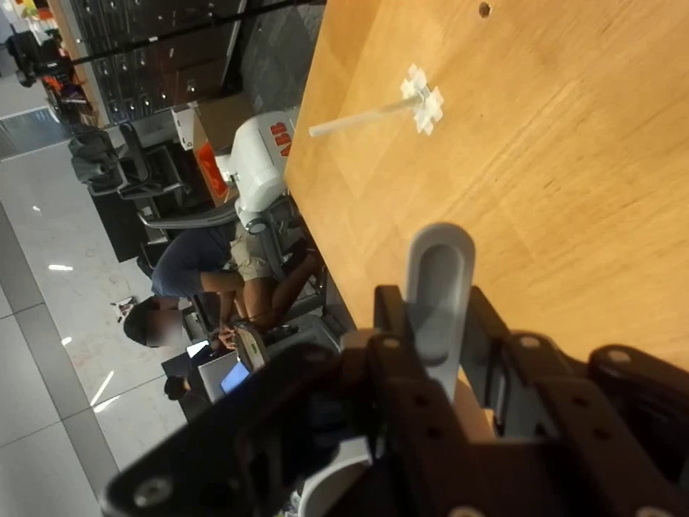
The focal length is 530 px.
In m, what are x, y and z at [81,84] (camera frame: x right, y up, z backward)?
(-1.330, 0.881, -2.637)

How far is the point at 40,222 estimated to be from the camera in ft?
14.611

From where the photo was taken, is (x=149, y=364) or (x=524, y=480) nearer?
(x=524, y=480)

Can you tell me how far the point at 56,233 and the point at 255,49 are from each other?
265.2cm

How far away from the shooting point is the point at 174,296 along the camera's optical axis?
264.6cm

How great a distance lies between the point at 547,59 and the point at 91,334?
500.6 cm

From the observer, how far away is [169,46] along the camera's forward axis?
258.9 cm

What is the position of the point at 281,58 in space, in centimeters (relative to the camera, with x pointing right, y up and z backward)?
(-32.5, 103.3, -271.9)

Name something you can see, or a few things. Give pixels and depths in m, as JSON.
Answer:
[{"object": "table", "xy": [602, 194], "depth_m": 0.291}, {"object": "seated person", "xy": [214, 266], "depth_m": 2.711}]

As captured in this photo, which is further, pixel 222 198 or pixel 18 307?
pixel 18 307

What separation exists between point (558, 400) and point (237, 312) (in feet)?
9.601

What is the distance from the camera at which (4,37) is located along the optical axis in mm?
3297

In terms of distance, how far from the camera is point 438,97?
0.391 meters

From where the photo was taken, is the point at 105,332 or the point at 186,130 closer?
the point at 186,130

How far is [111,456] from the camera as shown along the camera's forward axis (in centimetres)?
464.6

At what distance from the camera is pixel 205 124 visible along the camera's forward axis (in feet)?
11.409

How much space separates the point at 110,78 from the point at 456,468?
2961 mm

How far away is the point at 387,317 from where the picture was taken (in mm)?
146
